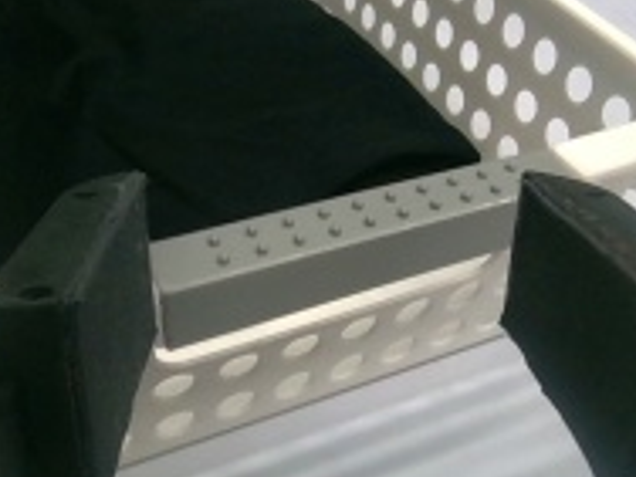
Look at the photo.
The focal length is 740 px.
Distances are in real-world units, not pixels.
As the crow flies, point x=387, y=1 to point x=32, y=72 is 12.1cm.
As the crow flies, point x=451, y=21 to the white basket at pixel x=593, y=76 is 5.9cm.
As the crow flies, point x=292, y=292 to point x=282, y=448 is 6.6cm.
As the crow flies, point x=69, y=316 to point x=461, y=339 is 13.4cm.
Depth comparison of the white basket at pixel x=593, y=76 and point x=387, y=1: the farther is point x=387, y=1.
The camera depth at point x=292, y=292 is 12.0cm.
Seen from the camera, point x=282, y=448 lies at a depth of 17.2cm.
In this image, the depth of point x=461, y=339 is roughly 19.1cm.
